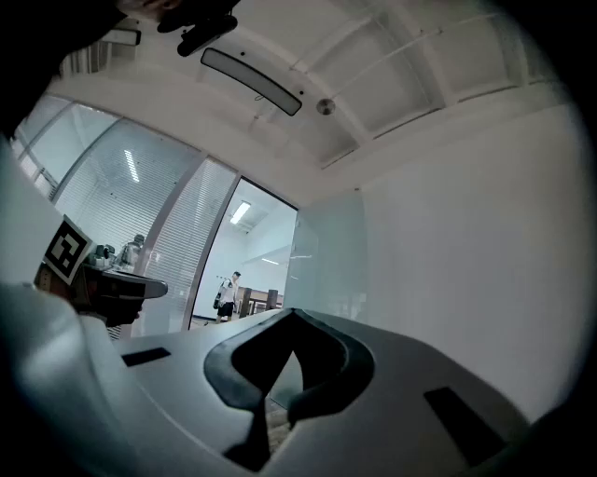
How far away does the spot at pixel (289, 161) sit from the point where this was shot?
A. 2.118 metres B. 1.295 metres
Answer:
A.
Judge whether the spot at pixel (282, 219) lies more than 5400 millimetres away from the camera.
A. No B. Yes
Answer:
A.
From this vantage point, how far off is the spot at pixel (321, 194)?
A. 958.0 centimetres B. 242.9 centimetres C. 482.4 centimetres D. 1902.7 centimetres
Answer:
B.
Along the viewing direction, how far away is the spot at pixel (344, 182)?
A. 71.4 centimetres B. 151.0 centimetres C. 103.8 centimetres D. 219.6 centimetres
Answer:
D.
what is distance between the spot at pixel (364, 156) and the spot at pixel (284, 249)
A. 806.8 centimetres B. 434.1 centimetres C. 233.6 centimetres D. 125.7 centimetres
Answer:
C.
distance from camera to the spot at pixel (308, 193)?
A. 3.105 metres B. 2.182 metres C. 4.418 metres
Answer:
B.
